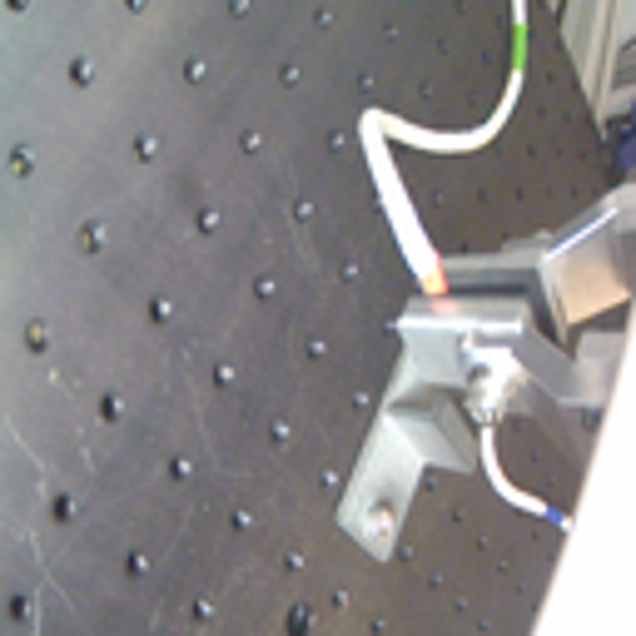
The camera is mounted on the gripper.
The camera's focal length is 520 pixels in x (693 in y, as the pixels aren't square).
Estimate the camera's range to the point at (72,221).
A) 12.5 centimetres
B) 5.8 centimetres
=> A
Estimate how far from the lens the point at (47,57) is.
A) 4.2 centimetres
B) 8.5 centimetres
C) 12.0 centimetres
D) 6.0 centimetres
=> C
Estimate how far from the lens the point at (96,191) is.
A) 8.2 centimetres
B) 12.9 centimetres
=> B
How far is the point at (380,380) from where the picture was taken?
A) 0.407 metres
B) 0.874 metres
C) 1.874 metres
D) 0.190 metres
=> D
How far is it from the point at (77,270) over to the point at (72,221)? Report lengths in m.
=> 0.010 metres
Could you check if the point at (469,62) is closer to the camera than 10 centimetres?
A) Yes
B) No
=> B
